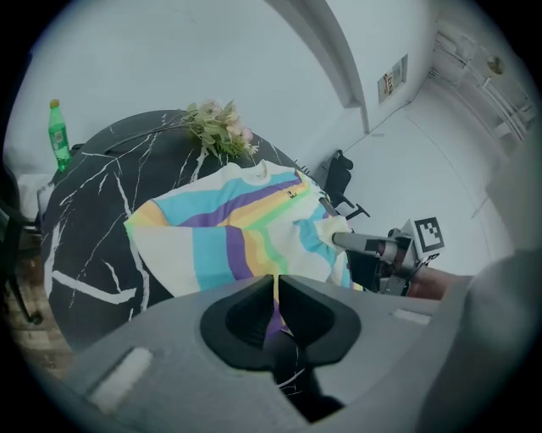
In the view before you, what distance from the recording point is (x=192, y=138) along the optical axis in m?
0.248

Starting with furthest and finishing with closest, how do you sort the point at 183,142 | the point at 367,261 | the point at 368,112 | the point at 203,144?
the point at 368,112
the point at 203,144
the point at 183,142
the point at 367,261

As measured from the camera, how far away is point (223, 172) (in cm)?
22.6

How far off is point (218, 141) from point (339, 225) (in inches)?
11.86

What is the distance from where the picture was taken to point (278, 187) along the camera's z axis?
339 mm

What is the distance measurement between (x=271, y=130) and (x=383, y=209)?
5.571 feet

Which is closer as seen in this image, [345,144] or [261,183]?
[261,183]

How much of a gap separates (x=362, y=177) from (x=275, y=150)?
155.5cm

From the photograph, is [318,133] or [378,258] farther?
[318,133]

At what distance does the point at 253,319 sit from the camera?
71 millimetres

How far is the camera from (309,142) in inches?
47.88

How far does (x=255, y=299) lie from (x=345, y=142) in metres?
1.841

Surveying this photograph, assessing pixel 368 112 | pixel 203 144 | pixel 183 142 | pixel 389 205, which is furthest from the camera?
pixel 389 205

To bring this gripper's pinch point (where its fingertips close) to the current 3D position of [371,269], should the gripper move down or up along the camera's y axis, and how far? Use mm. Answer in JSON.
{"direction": "down", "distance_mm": 49}

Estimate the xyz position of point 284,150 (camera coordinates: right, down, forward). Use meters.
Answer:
(0.112, -0.604, 1.188)

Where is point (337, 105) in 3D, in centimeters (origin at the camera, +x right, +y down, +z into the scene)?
(59.2, -99.4, 90.8)

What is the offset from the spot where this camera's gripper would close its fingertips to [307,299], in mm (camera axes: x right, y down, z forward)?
(13, 1, -41)

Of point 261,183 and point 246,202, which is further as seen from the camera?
point 261,183

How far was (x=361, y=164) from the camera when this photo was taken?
1.502 metres

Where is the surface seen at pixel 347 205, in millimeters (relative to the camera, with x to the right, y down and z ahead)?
(1057, -89, 1682)

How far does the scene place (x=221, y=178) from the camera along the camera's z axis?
215mm

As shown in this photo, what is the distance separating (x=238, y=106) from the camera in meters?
0.618

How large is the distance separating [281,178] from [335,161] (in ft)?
4.375

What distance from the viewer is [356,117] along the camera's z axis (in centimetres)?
102.1

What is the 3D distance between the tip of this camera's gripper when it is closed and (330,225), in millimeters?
159

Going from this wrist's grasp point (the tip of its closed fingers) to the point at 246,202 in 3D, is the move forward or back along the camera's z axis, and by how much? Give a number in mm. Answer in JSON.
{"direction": "forward", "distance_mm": 116}

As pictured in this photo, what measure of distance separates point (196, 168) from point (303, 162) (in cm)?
145.8
